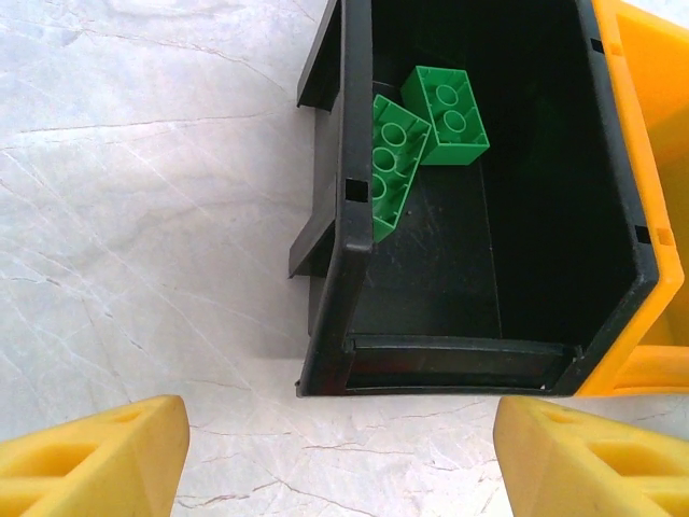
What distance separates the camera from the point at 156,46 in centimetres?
20.3

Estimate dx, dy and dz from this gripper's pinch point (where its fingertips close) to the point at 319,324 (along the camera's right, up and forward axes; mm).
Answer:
(-7, 15, 37)

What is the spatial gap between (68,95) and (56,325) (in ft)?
0.331

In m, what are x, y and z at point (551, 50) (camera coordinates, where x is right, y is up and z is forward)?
(0.101, 0.099, 0.198)

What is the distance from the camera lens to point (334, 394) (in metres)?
0.149

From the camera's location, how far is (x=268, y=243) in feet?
0.625

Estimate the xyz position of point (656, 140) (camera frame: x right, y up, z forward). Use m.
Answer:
(0.204, 0.077, 0.268)

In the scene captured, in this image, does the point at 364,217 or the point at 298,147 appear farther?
the point at 298,147

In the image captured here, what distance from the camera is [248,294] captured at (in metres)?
0.181

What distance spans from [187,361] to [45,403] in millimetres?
49

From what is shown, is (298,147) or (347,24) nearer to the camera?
(347,24)

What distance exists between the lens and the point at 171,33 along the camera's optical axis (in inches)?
8.18

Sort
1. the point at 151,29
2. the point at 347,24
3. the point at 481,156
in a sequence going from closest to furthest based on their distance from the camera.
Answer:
1. the point at 347,24
2. the point at 151,29
3. the point at 481,156

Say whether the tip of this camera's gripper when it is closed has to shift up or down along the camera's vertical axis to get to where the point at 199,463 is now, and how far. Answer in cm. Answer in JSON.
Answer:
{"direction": "down", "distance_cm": 4.1}

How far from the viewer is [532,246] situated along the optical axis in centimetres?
19.8

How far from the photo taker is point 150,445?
76mm

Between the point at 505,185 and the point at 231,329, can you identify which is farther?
the point at 505,185

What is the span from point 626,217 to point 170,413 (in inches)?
6.45

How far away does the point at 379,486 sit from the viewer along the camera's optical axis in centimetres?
17.4

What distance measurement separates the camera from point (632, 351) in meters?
0.178

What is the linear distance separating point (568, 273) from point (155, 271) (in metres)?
0.172

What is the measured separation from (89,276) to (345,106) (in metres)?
0.117

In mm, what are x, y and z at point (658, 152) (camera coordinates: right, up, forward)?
(204, 69, 267)

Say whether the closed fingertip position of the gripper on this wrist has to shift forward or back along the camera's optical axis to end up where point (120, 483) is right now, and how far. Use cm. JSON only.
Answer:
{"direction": "back", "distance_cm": 2.7}

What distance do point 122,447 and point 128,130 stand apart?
0.158 meters

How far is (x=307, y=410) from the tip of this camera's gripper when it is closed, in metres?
0.087

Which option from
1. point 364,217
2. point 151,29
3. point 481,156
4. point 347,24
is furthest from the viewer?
point 481,156
